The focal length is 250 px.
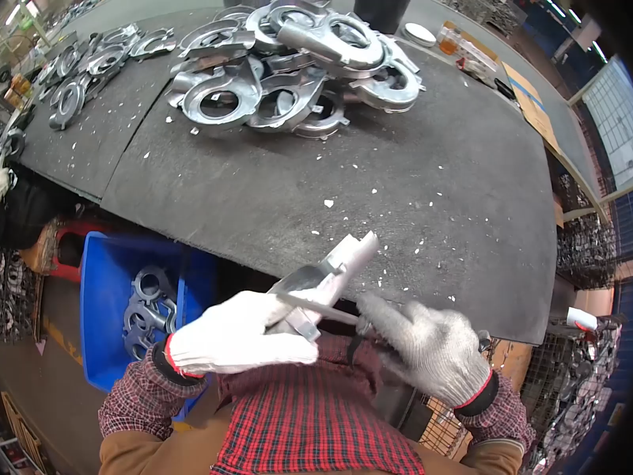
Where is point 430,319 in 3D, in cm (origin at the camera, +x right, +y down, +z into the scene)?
(12.2, 8.5, 22.8)

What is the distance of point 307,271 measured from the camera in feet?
1.156

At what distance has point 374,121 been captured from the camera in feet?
1.587

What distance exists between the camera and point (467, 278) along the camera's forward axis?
1.427ft

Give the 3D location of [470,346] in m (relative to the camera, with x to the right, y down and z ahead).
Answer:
(0.170, 0.116, 0.206)

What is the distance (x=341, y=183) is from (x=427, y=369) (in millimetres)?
336

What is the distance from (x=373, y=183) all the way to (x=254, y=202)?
221 mm

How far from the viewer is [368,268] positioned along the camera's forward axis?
0.412 m

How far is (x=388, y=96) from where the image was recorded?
38.4 cm

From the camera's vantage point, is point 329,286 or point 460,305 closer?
point 329,286

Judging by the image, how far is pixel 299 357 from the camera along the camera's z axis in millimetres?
204

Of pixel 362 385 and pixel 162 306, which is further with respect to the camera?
pixel 162 306

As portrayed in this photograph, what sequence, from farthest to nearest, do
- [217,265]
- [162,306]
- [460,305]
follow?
[162,306]
[217,265]
[460,305]

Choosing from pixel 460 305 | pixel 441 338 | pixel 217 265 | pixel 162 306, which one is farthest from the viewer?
pixel 162 306

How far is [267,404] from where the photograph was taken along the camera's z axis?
248mm

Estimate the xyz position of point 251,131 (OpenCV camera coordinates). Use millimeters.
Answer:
(-126, -212, 443)

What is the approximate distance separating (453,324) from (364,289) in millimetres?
200

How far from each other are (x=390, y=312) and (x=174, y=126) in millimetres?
537

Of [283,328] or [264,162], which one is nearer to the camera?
[283,328]

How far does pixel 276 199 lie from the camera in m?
0.417

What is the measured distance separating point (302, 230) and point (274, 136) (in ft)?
0.646

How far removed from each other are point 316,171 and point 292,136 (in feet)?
0.298

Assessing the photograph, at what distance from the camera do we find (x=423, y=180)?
46.4cm
